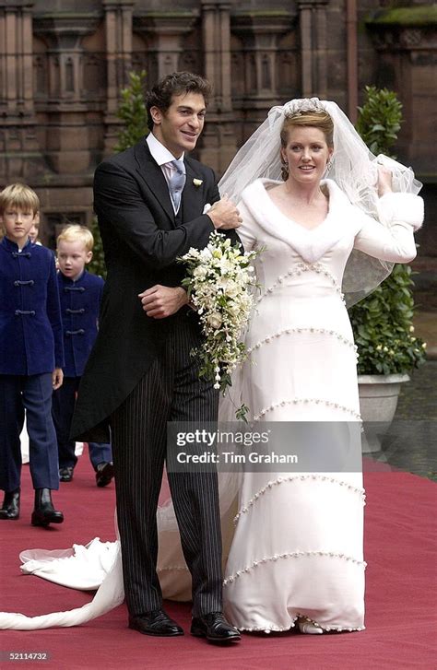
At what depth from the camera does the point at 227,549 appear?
12.5m

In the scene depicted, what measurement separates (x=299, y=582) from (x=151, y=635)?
578mm

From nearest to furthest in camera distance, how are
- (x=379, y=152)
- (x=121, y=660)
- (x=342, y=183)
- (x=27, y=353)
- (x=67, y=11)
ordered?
(x=121, y=660), (x=342, y=183), (x=27, y=353), (x=379, y=152), (x=67, y=11)

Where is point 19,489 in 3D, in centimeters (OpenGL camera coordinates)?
(-106, -82, -1681)

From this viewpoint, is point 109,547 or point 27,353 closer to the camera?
point 109,547

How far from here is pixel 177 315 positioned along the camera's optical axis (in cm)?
1162

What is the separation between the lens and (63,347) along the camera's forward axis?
1730 centimetres

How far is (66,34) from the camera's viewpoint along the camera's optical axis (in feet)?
131

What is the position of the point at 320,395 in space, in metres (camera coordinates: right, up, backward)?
(0.38, -0.23, -11.95)

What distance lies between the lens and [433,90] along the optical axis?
40000mm

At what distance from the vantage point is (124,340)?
11594 millimetres

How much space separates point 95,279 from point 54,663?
9389 mm

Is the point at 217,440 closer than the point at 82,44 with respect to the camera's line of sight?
Yes

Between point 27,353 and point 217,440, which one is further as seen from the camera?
point 27,353

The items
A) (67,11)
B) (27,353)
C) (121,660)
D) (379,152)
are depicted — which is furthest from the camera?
(67,11)

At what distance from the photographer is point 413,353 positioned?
22.0 meters

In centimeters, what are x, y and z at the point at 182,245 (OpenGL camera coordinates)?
(-13, 32, -1137)

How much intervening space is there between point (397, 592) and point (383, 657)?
2289 millimetres

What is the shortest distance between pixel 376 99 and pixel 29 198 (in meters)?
6.19

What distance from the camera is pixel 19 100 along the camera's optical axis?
39562 mm

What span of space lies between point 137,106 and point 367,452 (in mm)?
11604

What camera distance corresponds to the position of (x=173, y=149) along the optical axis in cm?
1178

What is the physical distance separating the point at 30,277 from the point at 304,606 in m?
5.54
